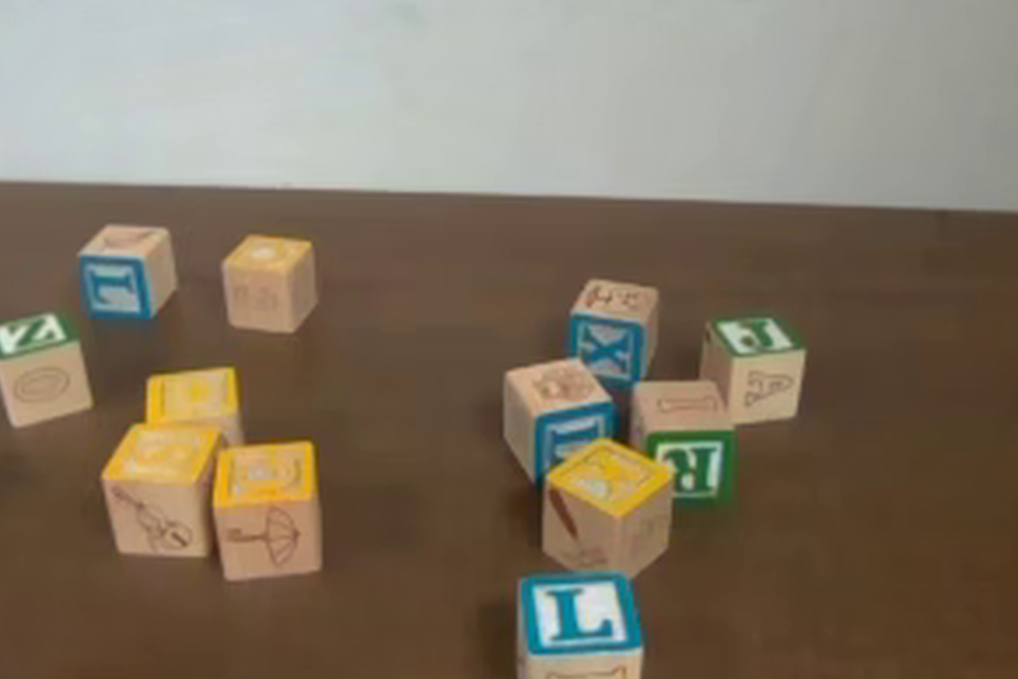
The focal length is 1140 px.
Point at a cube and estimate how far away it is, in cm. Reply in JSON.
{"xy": [578, 635], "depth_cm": 29.5}
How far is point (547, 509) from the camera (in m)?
0.360
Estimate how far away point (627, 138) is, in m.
0.609
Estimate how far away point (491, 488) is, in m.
0.400
